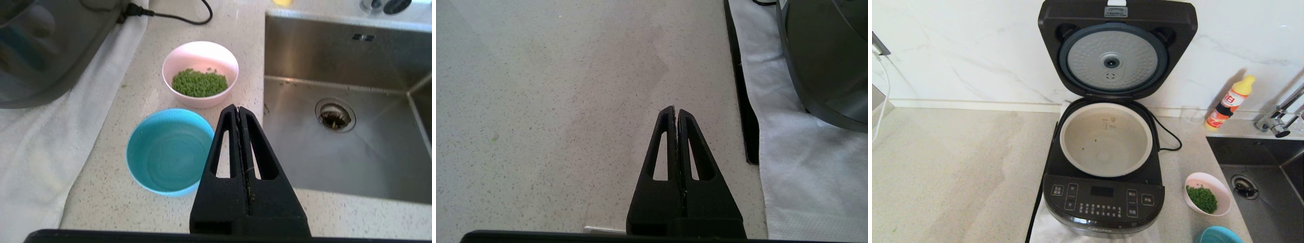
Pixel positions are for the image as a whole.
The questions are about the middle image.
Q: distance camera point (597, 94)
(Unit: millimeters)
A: Point (597, 94) lies at roughly 380 mm from the camera.
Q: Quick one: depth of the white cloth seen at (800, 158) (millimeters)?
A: Relative to the camera, the white cloth seen at (800, 158) sits at a depth of 315 mm.
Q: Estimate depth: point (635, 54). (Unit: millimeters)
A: Measured from the camera, point (635, 54) is 438 mm away.
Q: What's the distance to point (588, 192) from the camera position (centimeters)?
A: Point (588, 192) appears at a camera distance of 29.3 cm.
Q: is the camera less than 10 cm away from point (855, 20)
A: nope
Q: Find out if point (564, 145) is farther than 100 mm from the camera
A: yep
